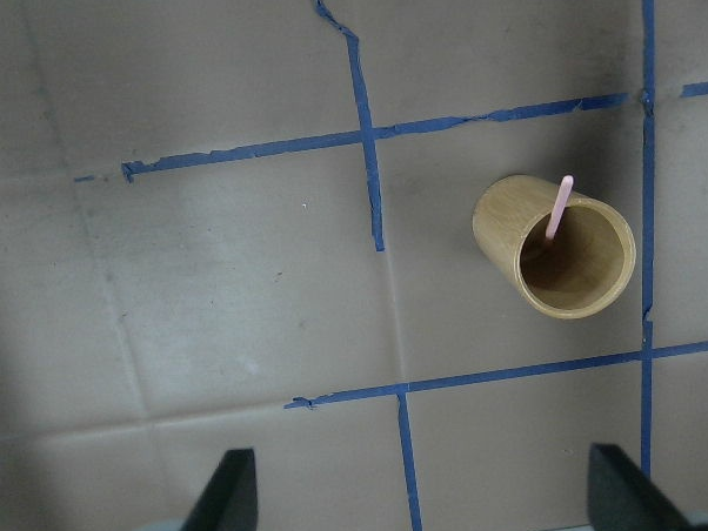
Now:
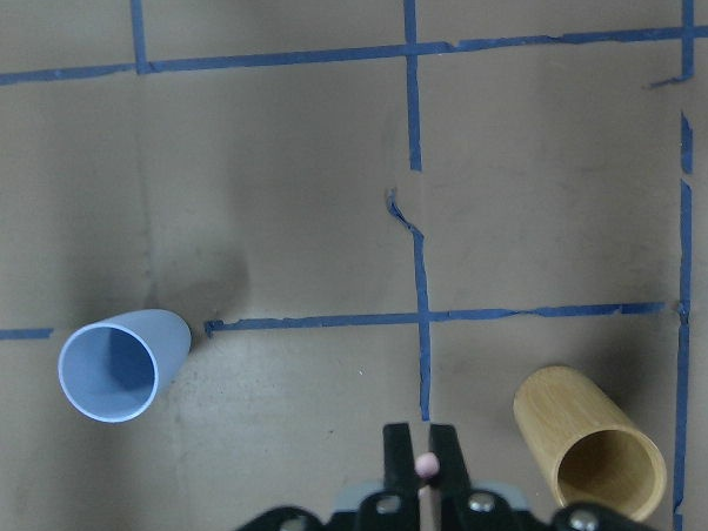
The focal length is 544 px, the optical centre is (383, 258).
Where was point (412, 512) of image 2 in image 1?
on the gripper
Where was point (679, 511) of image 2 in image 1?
[648, 318]
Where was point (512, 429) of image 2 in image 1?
[473, 250]
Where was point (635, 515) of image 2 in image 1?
[605, 296]
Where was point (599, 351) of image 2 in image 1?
[559, 155]
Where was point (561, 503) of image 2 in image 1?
[526, 293]
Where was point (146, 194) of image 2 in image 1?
[27, 16]
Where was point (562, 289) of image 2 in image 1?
[517, 87]
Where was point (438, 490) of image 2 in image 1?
on the gripper
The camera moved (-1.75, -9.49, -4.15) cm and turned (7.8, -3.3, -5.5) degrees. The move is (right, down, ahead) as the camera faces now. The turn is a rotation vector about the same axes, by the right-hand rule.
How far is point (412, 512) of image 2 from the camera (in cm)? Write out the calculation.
Match in image 1: it moves with the camera, so can't triangulate
Depth by eye ≈ 11.1 cm
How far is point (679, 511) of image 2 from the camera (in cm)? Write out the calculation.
Match in image 1: (648, 318)
Lens distortion: small
With the camera's turn undone = (648, 318) rotated by (-7.8, 3.3, 5.5) degrees = (685, 426)
Shift in y = 426 - 511 = -85 px
Pixels from centre = 426 - 258 = 168 px
Depth = (focal length × move down - pixels from centre × move ahead) / shift = (544 × (-9.49) - 168 × (-4.15)) / (-85) = (-5162.56 - (-697.2)) / (-85) = -4465.36 / (-85) = 52.5 cm
